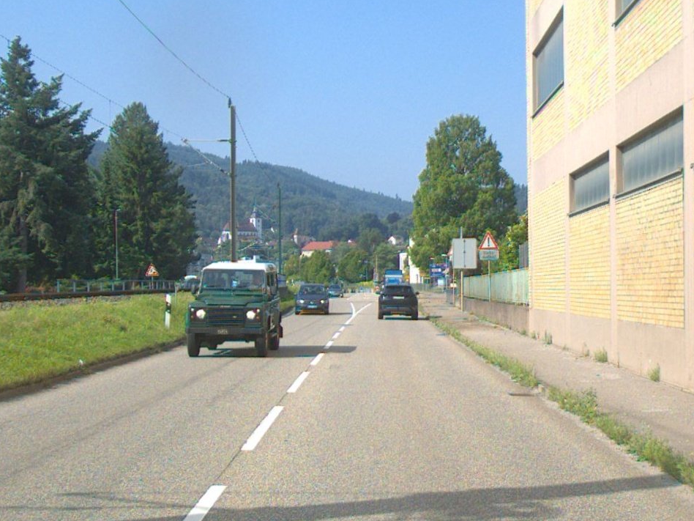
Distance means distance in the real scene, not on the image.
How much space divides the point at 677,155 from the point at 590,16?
719 centimetres

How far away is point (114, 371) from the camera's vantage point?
69.5 feet

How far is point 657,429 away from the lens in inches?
469

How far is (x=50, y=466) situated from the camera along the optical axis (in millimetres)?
10157

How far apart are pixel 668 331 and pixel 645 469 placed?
7.55m

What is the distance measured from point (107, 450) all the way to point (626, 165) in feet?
41.2

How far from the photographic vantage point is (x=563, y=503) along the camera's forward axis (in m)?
8.33

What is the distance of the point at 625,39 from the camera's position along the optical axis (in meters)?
20.1

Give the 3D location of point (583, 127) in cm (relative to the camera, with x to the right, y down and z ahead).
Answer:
(492, -262, 2446)

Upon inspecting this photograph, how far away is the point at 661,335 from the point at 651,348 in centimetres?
84

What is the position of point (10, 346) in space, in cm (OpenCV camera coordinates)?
(-545, 133, 1942)

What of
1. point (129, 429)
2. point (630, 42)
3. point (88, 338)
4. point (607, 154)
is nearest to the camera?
point (129, 429)

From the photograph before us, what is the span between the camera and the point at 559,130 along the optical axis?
1082 inches

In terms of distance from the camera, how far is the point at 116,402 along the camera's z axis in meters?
15.7

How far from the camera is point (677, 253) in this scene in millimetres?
16658

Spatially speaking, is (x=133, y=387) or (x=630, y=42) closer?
(x=133, y=387)

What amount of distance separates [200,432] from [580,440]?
12.8 feet

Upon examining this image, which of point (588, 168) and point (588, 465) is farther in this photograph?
point (588, 168)

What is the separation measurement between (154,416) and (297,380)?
16.6ft

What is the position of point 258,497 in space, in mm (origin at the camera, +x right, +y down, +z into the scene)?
(-638, 1636, 8562)

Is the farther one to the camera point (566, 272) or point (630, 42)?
point (566, 272)

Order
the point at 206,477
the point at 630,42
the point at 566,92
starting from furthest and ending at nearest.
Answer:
the point at 566,92, the point at 630,42, the point at 206,477

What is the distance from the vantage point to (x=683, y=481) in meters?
9.23
